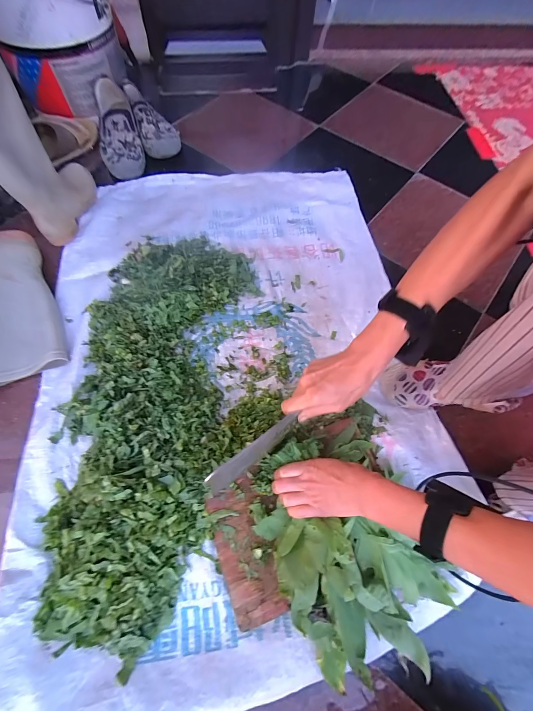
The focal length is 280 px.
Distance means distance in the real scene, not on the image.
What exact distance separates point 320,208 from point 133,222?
43.8 centimetres

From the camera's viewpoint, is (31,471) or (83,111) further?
(83,111)

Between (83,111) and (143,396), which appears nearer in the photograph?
(143,396)

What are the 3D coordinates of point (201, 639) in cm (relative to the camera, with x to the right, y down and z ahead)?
(-8.2, 36.2, 33.1)

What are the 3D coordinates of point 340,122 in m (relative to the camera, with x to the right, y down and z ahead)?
(0.211, -0.660, 0.879)

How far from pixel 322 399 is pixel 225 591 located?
0.291 m

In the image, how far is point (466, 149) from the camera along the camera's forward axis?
85.2cm

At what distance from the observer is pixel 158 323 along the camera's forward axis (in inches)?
19.85

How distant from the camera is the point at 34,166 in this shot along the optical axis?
1.693 ft

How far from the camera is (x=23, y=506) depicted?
1.237 feet

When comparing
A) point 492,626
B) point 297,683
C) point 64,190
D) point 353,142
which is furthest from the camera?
point 353,142

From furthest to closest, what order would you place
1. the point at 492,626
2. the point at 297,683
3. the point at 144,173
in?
the point at 144,173 → the point at 492,626 → the point at 297,683

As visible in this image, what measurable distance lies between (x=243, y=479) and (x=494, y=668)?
403 mm

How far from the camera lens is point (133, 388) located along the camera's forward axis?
43.4 cm

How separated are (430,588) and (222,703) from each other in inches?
10.94

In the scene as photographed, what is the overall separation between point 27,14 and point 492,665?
53.82 inches

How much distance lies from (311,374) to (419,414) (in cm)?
25.6

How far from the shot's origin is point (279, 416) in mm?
430

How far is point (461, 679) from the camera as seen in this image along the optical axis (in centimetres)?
34.4

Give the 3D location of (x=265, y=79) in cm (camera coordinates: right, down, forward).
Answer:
(-0.7, -86.9, 97.6)

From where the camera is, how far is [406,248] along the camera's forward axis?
2.182 feet

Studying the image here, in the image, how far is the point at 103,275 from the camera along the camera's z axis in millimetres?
576

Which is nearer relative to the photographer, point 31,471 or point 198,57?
point 31,471
